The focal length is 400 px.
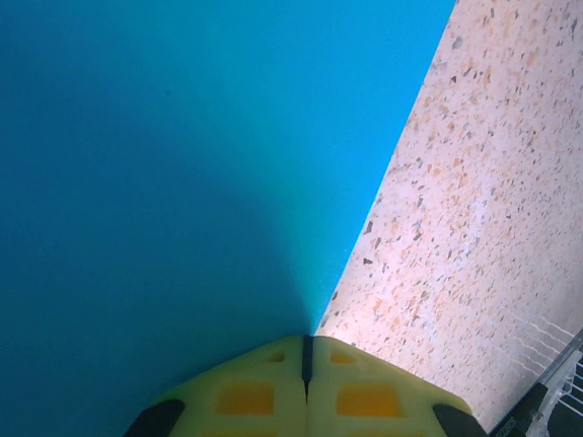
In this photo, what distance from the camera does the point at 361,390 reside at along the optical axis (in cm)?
7.0

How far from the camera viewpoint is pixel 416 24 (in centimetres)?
7.6

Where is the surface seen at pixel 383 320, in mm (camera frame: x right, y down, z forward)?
(28, 31, 117)

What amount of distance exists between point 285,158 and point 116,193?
1.12 inches

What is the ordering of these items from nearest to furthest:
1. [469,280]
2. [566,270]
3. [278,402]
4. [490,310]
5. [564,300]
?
[278,402] < [469,280] < [490,310] < [566,270] < [564,300]

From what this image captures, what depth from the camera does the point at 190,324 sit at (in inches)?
2.81

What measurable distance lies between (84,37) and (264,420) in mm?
56

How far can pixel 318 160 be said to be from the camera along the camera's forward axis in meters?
0.075

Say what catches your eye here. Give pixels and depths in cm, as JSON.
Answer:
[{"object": "speckled table", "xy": [505, 172], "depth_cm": 13.3}, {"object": "blue paper", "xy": [161, 172], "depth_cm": 5.7}]

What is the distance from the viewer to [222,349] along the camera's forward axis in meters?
0.079

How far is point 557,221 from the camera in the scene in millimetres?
202

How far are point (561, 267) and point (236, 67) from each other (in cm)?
27.7

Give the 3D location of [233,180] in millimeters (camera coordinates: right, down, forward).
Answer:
(-9, -6, 65)

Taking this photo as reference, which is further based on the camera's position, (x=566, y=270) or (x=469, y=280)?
(x=566, y=270)

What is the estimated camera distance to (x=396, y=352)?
13.3 cm

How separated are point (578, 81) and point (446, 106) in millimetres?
91

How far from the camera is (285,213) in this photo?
7.5 cm

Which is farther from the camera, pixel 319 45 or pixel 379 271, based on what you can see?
pixel 379 271
